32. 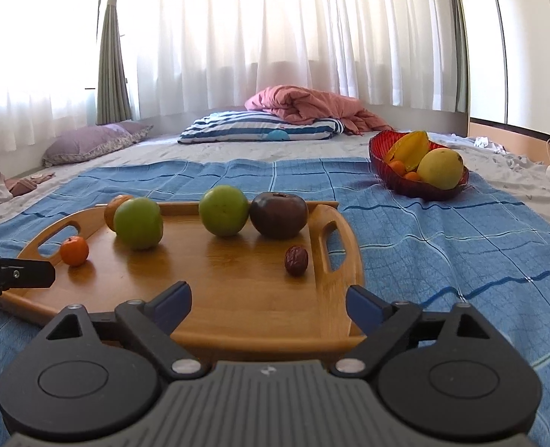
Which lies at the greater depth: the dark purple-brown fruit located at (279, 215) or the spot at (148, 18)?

The spot at (148, 18)

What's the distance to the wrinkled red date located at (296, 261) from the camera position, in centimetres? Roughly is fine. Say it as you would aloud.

Twenty-four centimetres

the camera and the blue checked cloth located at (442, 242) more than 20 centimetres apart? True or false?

True

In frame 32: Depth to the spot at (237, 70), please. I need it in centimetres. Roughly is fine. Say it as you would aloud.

One hundred fifty centimetres

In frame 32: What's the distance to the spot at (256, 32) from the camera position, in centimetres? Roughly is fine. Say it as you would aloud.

One hundred thirty-nine centimetres

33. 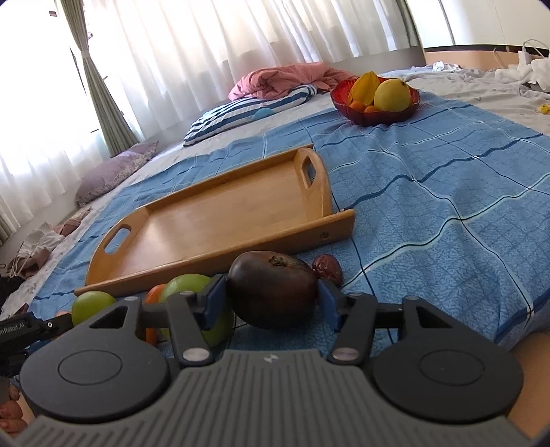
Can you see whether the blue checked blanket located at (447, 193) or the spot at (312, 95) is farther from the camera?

The spot at (312, 95)

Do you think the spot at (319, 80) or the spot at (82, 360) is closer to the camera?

The spot at (82, 360)

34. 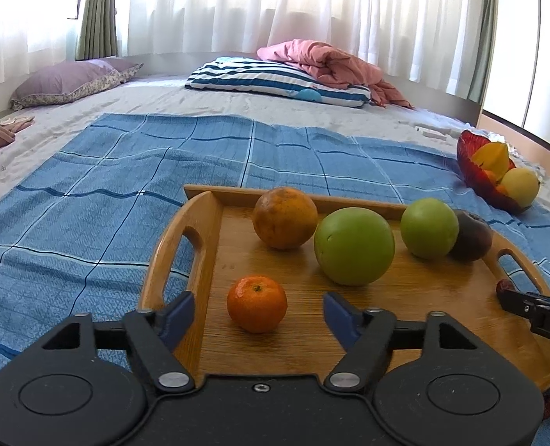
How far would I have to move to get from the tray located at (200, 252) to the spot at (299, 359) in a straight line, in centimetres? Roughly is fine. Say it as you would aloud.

Eleven centimetres

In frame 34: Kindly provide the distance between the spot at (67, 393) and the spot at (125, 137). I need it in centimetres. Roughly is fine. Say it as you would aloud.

Forty-six centimetres

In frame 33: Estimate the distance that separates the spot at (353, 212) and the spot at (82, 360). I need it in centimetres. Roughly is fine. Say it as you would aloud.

Twenty-one centimetres

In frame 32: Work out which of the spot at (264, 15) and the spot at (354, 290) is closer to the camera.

The spot at (354, 290)

